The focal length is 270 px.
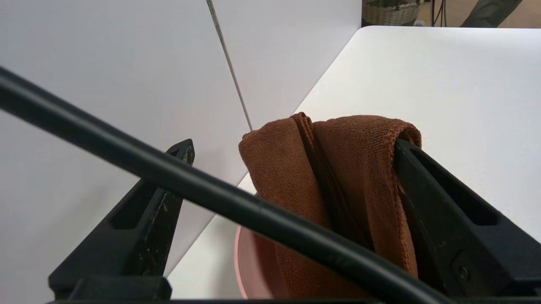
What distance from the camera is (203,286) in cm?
26.0

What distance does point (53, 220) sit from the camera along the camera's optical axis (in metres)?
0.174

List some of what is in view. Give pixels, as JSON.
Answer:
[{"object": "towel", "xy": [296, 177]}]

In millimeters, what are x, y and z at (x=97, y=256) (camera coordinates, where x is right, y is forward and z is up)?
(-41, 65, -25)

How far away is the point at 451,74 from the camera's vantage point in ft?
1.309

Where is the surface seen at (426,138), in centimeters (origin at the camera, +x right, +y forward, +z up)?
(18.8, 32.6, 1.8)

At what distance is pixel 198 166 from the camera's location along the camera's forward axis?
0.895 ft

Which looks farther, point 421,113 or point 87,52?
point 421,113

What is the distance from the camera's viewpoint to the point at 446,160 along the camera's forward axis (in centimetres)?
29.8

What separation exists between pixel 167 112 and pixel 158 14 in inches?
2.91

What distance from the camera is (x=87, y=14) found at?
0.527ft

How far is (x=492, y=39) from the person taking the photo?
1.435 ft

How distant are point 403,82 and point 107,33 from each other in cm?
38.8

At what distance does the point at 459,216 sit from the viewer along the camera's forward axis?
7.8cm

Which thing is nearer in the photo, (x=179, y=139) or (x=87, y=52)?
(x=87, y=52)

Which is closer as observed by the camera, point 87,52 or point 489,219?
point 489,219

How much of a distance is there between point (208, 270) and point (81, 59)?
8.28 inches

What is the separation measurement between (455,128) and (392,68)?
0.527 ft
